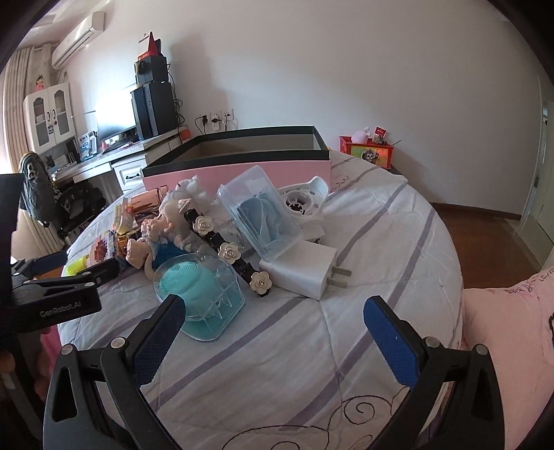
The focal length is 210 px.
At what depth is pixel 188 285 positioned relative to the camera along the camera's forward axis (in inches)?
5.02

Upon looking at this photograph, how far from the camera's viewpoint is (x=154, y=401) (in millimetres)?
82

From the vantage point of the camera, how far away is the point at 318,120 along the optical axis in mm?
1249

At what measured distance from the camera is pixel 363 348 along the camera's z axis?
0.11m

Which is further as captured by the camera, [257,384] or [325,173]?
[325,173]

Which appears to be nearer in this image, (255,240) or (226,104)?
(255,240)

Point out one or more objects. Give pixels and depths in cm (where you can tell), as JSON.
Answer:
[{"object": "pink box", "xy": [242, 170]}, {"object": "white charger", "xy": [305, 267], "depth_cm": 14.2}, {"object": "white fan", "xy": [305, 201], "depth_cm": 20.2}, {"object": "clear box", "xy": [260, 215]}, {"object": "flowered black band", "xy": [225, 249]}]

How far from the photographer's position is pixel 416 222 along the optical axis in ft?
0.66

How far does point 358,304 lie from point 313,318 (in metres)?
0.03

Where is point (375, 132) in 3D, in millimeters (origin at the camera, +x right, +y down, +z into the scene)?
(708, -725, 1220)

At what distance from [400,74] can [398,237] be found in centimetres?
154.3

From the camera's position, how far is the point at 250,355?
0.11 m

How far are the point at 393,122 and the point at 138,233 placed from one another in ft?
5.28

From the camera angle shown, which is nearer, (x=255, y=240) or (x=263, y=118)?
(x=255, y=240)

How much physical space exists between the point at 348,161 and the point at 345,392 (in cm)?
38.1

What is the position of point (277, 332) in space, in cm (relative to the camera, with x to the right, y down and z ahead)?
(0.3, 5.9, 12.4)

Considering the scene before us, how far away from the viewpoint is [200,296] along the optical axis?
12.3 cm

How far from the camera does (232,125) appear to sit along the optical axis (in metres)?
1.32
